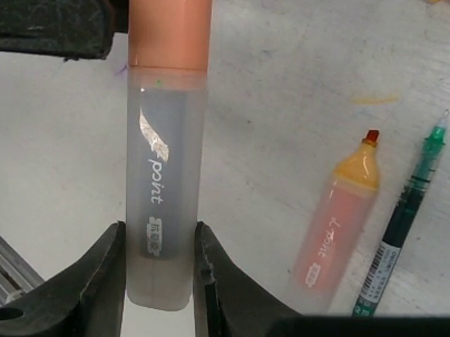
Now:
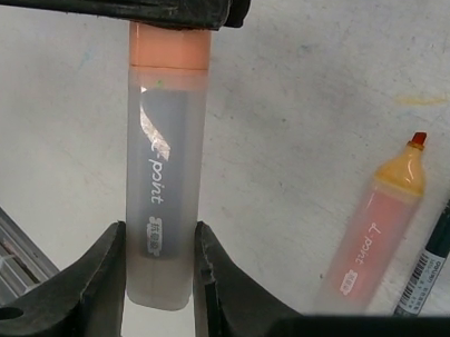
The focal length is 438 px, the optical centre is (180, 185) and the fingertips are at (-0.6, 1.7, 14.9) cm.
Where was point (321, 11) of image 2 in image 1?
[279, 17]
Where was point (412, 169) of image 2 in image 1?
[367, 165]
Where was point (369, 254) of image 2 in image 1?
[330, 247]
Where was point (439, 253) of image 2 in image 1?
[395, 243]
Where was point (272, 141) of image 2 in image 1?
[238, 142]
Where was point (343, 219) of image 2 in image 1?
[306, 215]
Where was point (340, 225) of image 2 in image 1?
[303, 221]
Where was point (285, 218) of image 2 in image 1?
[253, 216]
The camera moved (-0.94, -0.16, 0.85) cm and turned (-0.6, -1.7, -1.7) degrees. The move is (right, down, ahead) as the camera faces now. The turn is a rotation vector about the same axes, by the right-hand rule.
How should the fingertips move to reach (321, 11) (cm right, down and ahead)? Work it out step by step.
In image 1: (279, 17)
Lens distortion: small
Corrected for the turn = (279, 17) rotated by (0.6, 1.7, 1.7) degrees = (298, 14)
Parallax in x = 298 - 321 = -23 px
Pixels from centre = 298 - 180 = 118 px
Depth = (focal length · move right - pixels from centre · move ahead) / parallax = (438 · (-0.94) - 118 · 0.85) / (-23) = (-411.72 - 100.3) / (-23) = -512.02 / (-23) = 22.3 cm
Right of the camera = (x - centre x) · depth / focal length = (321 - 180) · 22.3 / 438 = 7.2 cm
Down from the camera = (y - centre y) · depth / focal length = (11 - 185) · 22.3 / 438 = -8.9 cm
Offset = (right, down, depth) - fingertips = (7.2, -8.9, 22.3) - (-0.6, 1.7, 14.9) = (7.8, -10.6, 7.4) cm
Between the fingers? no
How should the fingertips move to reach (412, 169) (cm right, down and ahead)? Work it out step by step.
In image 1: (367, 165)
Lens distortion: small
Corrected for the turn = (367, 165) rotated by (0.6, 1.7, 1.7) degrees = (383, 166)
Parallax in x = 383 - 412 = -29 px
Pixels from centre = 383 - 180 = 203 px
Depth = (focal length · move right - pixels from centre · move ahead) / parallax = (438 · (-0.94) - 203 · 0.85) / (-29) = (-411.72 - 172.55) / (-29) = -584.27 / (-29) = 20.1 cm
Right of the camera = (x - centre x) · depth / focal length = (412 - 180) · 20.1 / 438 = 10.6 cm
Down from the camera = (y - centre y) · depth / focal length = (169 - 185) · 20.1 / 438 = -0.7 cm
Offset = (right, down, depth) - fingertips = (10.6, -0.7, 20.1) - (-0.6, 1.7, 14.9) = (11.2, -2.4, 5.2) cm
Between the fingers? no
